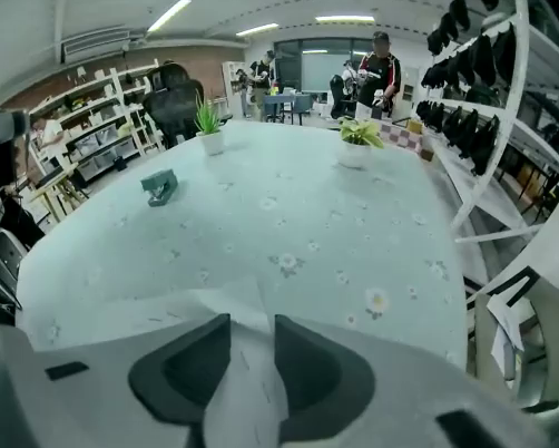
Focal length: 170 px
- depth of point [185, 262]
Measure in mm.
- 139 mm
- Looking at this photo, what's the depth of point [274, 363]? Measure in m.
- 0.085 m
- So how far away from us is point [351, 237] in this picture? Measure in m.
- 0.168 m
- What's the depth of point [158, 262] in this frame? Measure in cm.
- 13.7 cm
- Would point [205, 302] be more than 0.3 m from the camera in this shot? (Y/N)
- N
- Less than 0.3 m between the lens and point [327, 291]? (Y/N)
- Y
